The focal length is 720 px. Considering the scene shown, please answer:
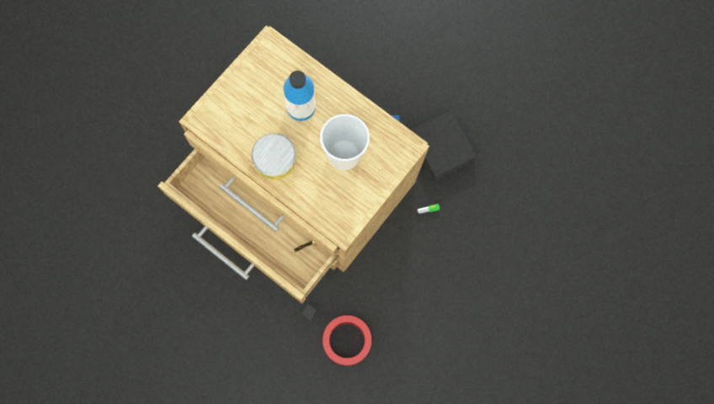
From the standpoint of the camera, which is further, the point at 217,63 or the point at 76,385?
the point at 217,63

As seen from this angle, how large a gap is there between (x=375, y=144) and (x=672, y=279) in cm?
76.6

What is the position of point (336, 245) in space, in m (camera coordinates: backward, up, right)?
(-1.382, -0.083, -0.040)

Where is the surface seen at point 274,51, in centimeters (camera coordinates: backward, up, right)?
(-144.9, 30.3, -16.5)

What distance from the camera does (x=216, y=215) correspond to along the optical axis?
1531mm

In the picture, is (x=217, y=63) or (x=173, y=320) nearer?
(x=173, y=320)

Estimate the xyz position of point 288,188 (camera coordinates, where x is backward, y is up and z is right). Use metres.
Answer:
(-1.380, 0.027, -0.132)

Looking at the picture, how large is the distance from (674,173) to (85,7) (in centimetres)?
146.4

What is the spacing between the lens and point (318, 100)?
1.426 metres

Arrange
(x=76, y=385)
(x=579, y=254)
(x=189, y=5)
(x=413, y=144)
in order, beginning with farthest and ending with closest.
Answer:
(x=189, y=5) → (x=579, y=254) → (x=76, y=385) → (x=413, y=144)

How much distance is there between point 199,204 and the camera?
1.536 meters

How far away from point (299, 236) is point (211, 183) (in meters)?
0.222

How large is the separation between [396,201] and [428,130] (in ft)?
0.659

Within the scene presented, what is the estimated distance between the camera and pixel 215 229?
145.5cm

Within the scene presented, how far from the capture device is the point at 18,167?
1.646 meters

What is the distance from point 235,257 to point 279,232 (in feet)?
0.490

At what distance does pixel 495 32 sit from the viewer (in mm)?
1766

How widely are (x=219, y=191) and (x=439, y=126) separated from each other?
52.1cm

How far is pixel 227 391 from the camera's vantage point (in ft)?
5.042

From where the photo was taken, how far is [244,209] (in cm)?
153.6

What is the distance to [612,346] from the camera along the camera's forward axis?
1585mm

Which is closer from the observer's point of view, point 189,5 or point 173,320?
point 173,320

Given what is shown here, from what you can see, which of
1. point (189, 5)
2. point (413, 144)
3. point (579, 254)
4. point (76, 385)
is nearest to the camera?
point (413, 144)
